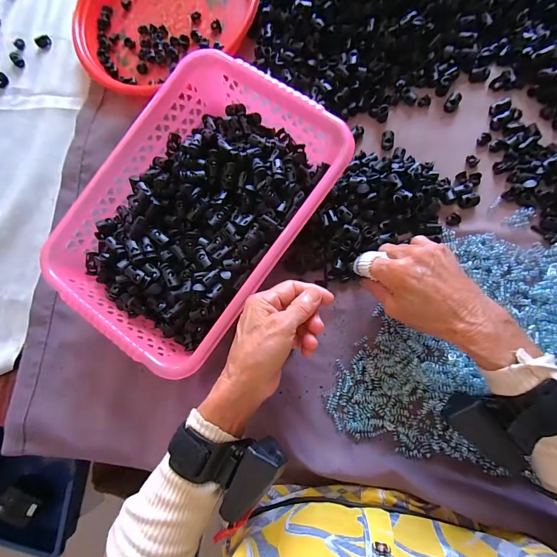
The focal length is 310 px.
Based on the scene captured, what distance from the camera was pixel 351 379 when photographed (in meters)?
0.336

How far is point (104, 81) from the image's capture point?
435 mm

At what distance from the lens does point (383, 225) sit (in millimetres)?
365

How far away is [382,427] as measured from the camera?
0.322m

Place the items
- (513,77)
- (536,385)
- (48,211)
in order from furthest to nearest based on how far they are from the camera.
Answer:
(48,211) > (513,77) > (536,385)

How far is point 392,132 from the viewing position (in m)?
0.390

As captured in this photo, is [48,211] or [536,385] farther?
[48,211]

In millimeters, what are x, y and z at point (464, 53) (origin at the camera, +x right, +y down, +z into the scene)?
(219, -262, 391)

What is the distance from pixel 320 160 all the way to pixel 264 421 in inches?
11.87

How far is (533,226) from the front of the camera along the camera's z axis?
349 mm

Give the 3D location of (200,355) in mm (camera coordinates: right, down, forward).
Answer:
(-75, 75, 297)

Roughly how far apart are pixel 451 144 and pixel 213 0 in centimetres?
37.4

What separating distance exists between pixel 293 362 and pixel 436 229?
0.220m

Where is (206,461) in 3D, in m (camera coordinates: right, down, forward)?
(-0.056, 0.145, 0.237)

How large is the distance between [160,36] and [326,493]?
0.604 m

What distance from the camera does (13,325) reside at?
0.417 meters

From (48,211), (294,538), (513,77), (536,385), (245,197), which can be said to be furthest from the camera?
(48,211)

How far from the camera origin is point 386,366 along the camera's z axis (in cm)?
33.0

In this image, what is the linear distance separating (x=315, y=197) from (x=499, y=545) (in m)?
0.343

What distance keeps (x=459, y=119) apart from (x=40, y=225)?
55.6 cm

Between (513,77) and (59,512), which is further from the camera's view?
(59,512)

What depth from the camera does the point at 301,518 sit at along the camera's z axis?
277mm

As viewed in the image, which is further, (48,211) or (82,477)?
(82,477)
